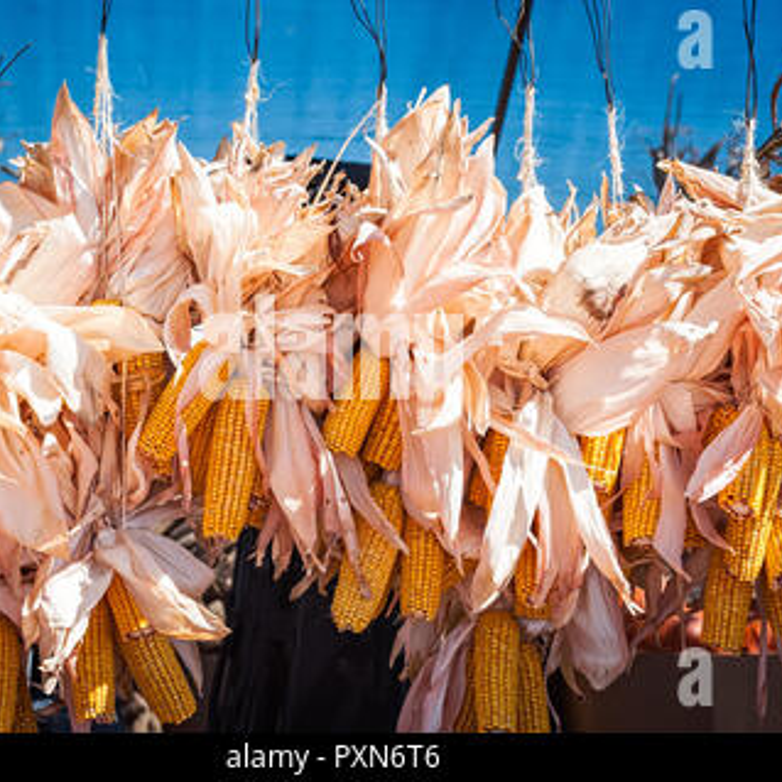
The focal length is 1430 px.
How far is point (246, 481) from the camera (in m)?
1.36
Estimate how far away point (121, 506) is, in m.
1.40
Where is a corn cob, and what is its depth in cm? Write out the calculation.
Position in the image: (231, 464)
Opposite edges: (221, 538), (243, 381)
Span in pixels = sqrt((243 - 221)^2 + (538 - 381)^2) = 159 px
Actual span ≈ 15.0 cm
Distance = focal length * actual span / span in pixels = 1430 * 15.0 / 159 = 134.9 cm
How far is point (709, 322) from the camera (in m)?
1.38
